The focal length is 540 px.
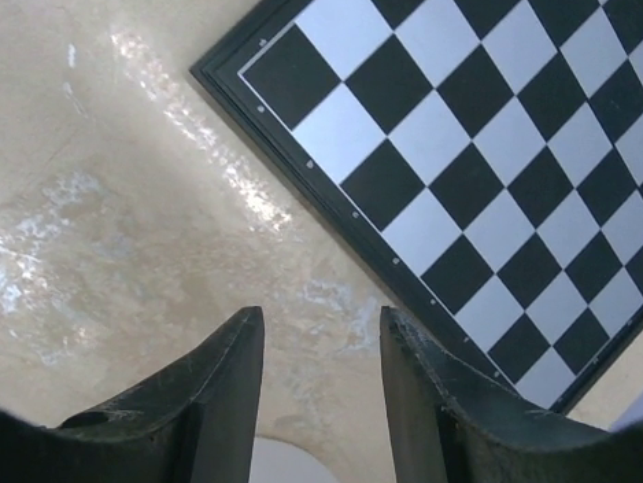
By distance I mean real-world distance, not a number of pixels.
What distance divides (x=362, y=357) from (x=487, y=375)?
0.08 metres

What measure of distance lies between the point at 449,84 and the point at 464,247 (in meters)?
0.09

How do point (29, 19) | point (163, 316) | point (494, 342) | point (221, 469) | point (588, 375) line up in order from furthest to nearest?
point (588, 375), point (494, 342), point (163, 316), point (29, 19), point (221, 469)

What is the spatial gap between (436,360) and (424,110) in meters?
0.20

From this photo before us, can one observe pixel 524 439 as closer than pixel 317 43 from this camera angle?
Yes

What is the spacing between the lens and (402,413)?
10.9 centimetres

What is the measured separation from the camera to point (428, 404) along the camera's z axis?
0.274 feet

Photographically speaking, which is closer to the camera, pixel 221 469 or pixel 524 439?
pixel 524 439

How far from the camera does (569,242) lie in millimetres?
328

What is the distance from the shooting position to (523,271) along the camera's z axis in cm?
32.1

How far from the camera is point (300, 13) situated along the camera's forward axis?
0.820 feet

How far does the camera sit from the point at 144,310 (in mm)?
275

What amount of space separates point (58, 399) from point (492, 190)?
25.5 cm

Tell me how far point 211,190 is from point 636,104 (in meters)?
0.26

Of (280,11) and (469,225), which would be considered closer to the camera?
(280,11)

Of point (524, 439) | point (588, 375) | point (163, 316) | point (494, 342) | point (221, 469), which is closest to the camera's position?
point (524, 439)

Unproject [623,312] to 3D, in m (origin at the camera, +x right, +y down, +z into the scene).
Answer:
(0.203, 0.047, 0.357)

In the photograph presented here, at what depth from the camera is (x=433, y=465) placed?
0.257ft

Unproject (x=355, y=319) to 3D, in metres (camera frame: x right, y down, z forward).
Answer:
(0.020, 0.045, 0.315)

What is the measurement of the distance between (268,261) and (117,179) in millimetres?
86

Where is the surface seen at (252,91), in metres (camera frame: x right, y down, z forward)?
(-0.032, -0.069, 0.250)

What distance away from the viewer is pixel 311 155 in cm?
26.5

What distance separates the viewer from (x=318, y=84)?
10.19 inches
